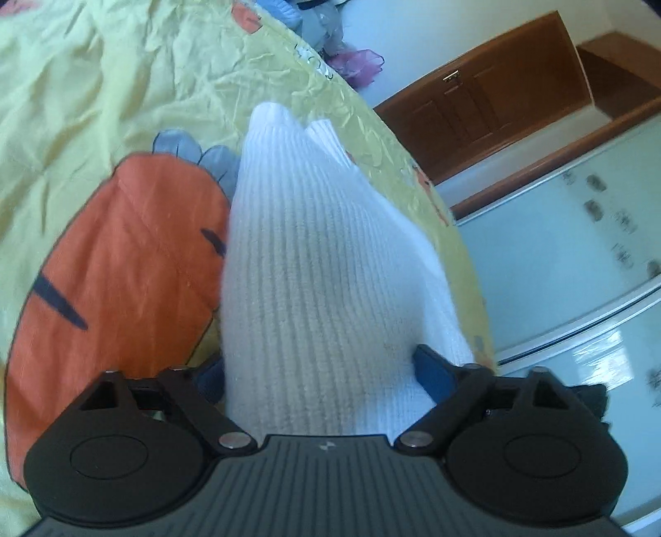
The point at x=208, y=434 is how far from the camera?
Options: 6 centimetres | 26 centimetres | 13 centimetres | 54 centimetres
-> 6 centimetres
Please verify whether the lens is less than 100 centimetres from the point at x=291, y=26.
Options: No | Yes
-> Yes
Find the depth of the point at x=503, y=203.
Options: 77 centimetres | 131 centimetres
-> 131 centimetres
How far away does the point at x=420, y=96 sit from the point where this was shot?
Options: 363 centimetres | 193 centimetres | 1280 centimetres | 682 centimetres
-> 193 centimetres
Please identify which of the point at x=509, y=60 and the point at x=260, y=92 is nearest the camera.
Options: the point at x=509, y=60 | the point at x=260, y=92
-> the point at x=260, y=92
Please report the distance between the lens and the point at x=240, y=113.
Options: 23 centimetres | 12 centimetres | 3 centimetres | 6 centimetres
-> 23 centimetres
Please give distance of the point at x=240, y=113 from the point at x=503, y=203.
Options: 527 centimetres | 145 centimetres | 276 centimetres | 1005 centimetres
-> 145 centimetres
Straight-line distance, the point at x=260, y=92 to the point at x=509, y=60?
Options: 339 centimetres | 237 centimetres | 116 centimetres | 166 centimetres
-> 237 centimetres
